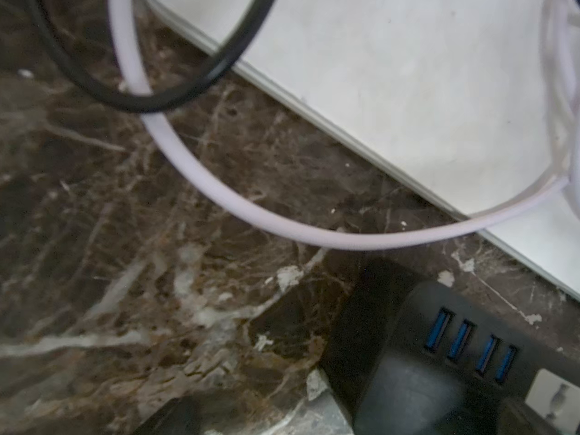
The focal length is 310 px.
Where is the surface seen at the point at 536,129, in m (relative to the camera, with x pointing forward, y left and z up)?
(0.103, -0.091, 0.031)

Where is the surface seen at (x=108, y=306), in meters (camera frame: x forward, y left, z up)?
(0.096, 0.050, -0.024)

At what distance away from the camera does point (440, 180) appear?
0.098 metres

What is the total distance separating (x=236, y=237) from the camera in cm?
10.1

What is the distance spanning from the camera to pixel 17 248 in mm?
92

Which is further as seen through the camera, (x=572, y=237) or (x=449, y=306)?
(x=572, y=237)

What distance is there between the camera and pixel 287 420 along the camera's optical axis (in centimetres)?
10.7

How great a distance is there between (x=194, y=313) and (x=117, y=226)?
0.031 meters

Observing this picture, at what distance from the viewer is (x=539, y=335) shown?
127mm

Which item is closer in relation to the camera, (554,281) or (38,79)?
(38,79)

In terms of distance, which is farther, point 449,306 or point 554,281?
point 554,281

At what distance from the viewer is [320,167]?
104mm

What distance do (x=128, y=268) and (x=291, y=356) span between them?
5.6cm

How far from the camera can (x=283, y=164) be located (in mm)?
102

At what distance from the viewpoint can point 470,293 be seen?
11.9cm

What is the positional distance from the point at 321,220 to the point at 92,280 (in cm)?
6.7

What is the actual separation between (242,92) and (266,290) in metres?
0.058

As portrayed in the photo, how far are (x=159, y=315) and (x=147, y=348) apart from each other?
10 millimetres

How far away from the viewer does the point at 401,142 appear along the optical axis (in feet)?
0.310

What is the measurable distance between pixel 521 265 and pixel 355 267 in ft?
0.266

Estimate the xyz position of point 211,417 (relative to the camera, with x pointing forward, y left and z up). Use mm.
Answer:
(102, 25, -61)
